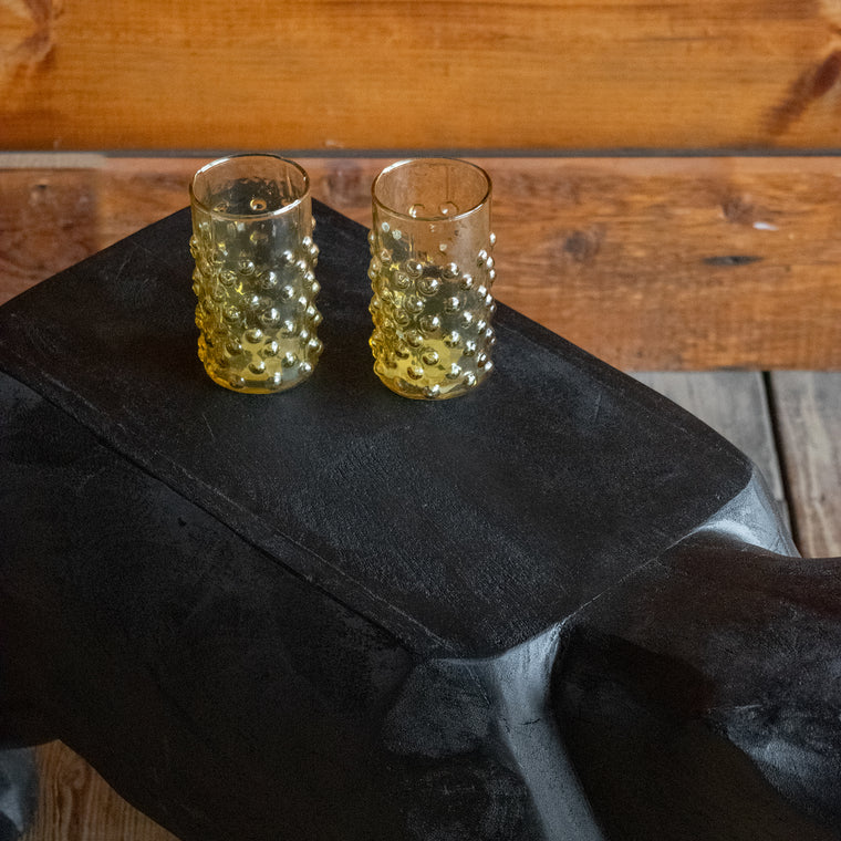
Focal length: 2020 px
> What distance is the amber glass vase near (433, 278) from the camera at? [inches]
45.0 inches
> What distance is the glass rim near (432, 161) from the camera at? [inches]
46.4 inches
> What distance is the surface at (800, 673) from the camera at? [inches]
39.5 inches
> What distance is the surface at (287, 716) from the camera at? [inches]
42.4 inches
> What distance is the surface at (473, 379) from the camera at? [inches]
46.7 inches
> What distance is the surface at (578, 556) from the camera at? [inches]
43.0 inches
